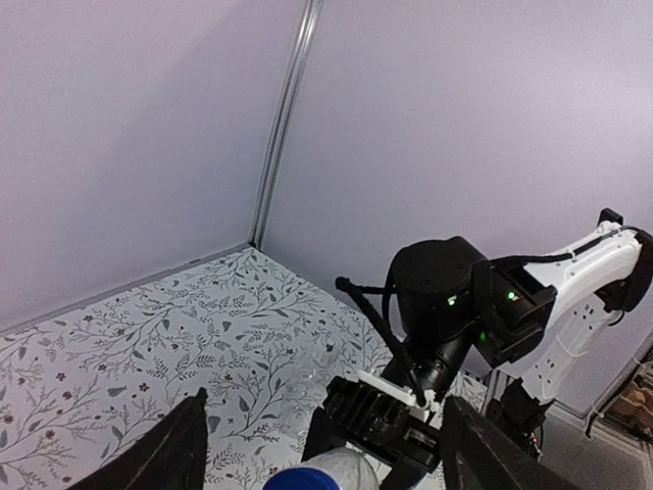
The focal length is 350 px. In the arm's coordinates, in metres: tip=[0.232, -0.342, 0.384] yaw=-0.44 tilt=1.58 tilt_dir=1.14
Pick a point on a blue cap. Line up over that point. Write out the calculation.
Blue cap: at (296, 479)
Where the gripper would land: (287, 482)
Gap right in the picture ≈ 0.003 m
Gap up in the picture ≈ 0.003 m
Picture right, in the arm's axes = (cos(yaw), sin(yaw)) = (cos(-0.44), sin(-0.44)) = (0.905, -0.426)
Picture up, in the arm's axes = (-sin(yaw), cos(yaw)) = (0.426, 0.905)
Move = gap right × picture right + gap up × picture up = 0.003 × (0.905, -0.426) + 0.003 × (0.426, 0.905) = (0.004, 0.001) m
Goal = tip + move = (0.232, -0.342) + (0.004, 0.001) = (0.236, -0.341) m
Distance to move = √(0.004² + 0.001²) = 0.004 m
Lined up before the move (within 0.02 m)? 0.004 < 0.02, so yes
